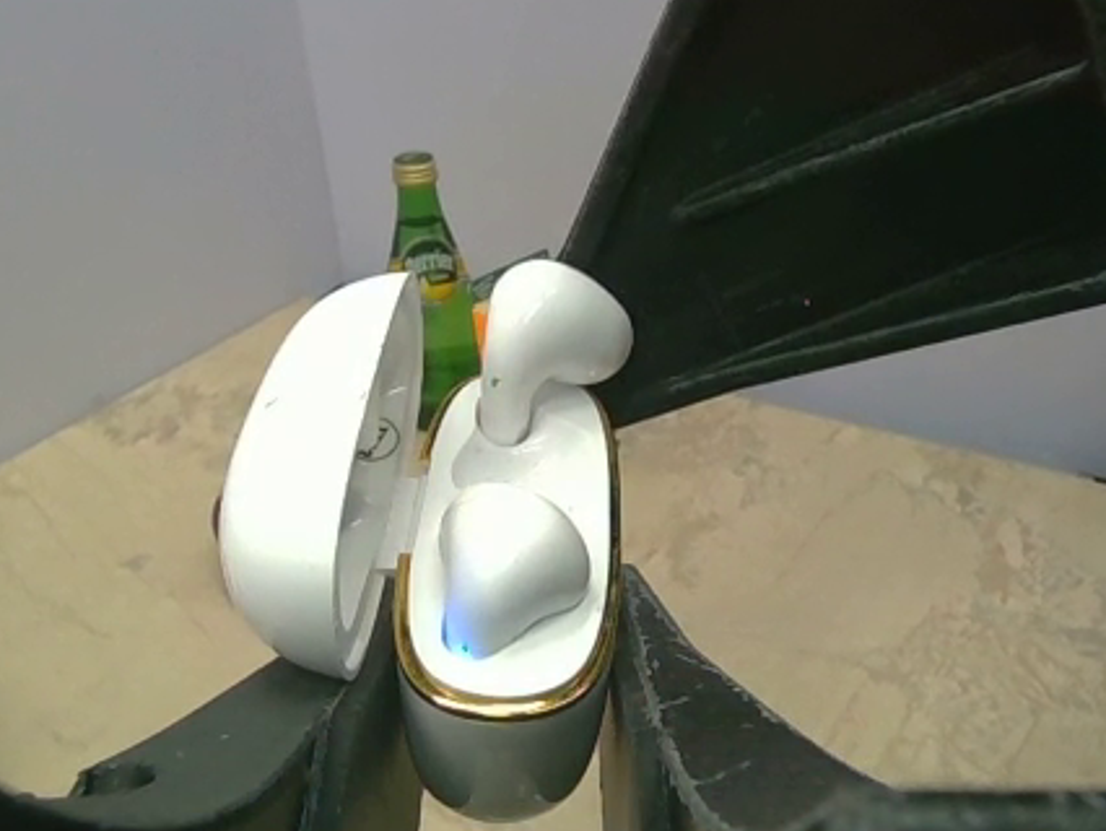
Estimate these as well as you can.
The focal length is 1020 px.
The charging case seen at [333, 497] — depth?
About 91 millimetres from the camera.

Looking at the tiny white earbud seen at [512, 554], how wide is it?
Probably around 14 millimetres.

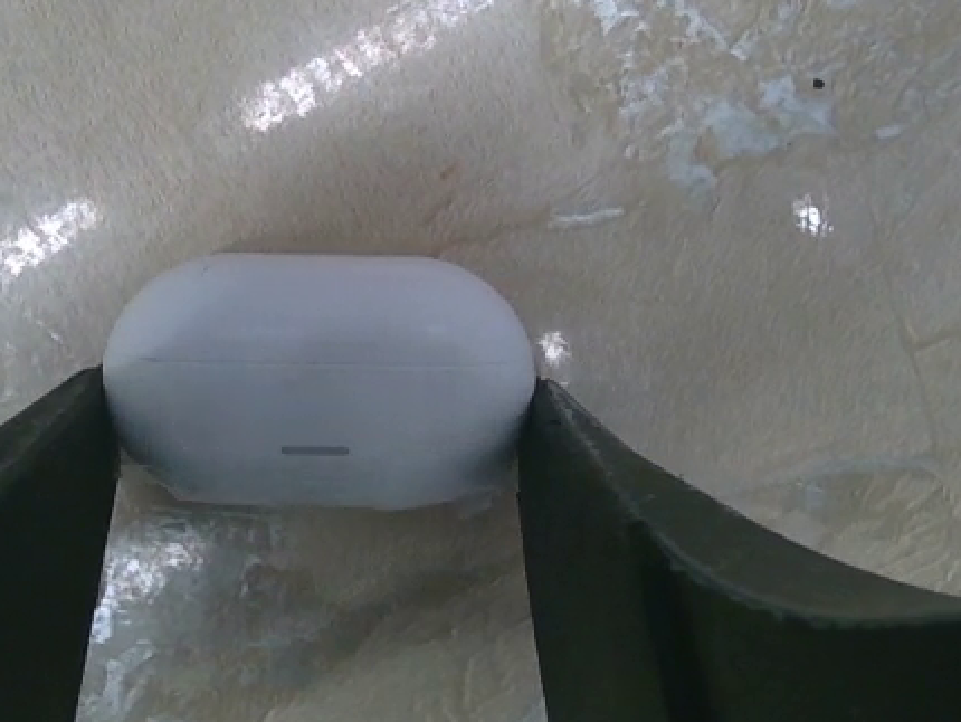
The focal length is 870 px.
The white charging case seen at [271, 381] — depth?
About 124 millimetres from the camera.

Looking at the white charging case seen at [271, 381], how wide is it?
Probably around 37 millimetres.

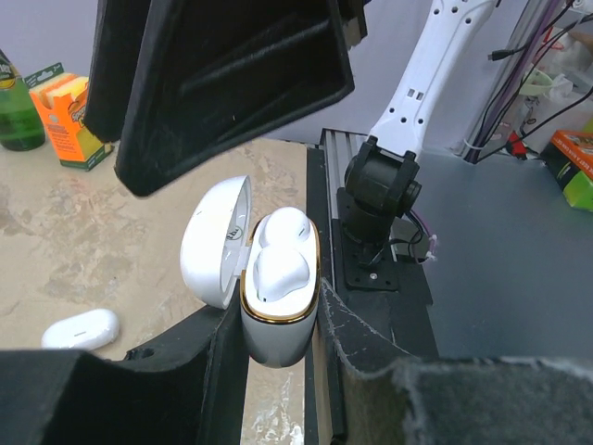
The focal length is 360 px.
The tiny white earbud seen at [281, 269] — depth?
About 100 millimetres from the camera.

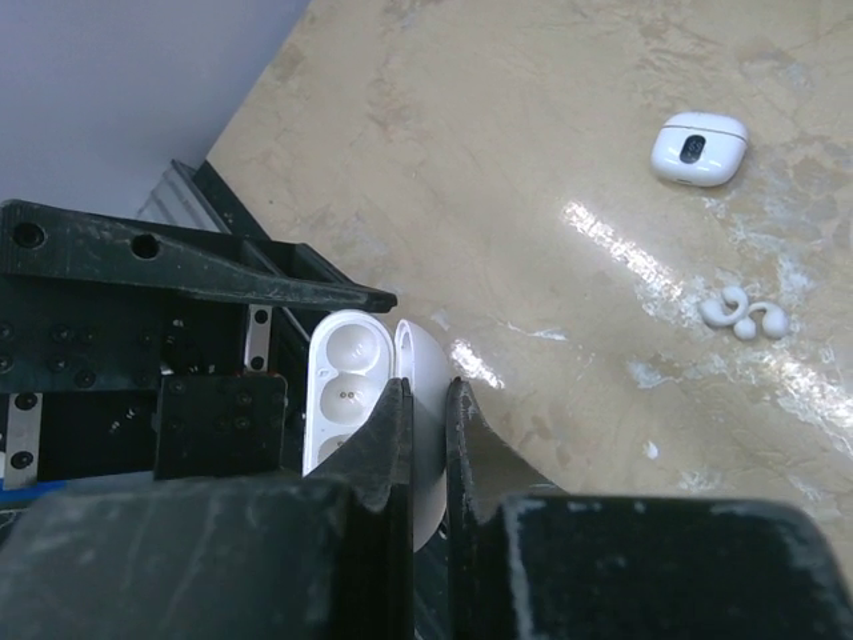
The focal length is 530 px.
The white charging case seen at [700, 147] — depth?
About 325 millimetres from the camera.

